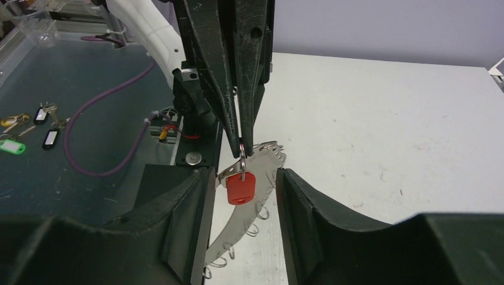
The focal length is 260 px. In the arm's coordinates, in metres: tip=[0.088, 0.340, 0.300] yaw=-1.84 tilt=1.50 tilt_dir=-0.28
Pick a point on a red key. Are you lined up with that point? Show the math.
Red key: pixel (240, 188)
Spot straight below the gripper: (237, 269)
Offset right in the image ≈ -0.002 m
Offset up in the image ≈ 0.012 m
Image right, in the arm's axes = (cos(yaw), sin(yaw)) = (cos(-1.84), sin(-1.84)) = (-0.266, -0.964)
Image up, in the arm's axes = (-sin(yaw), cos(yaw)) = (0.964, -0.266)
Move = offset right × image right + offset up × image up = -0.002 × (-0.266, -0.964) + 0.012 × (0.964, -0.266) = (0.012, -0.001) m
New position = tip + move = (0.088, 0.340) + (0.012, -0.001) = (0.100, 0.339) m
Length of the move = √(0.012² + (-0.001)²) = 0.012 m
Lined up (within 0.02 m)? 0.012 < 0.02, so yes
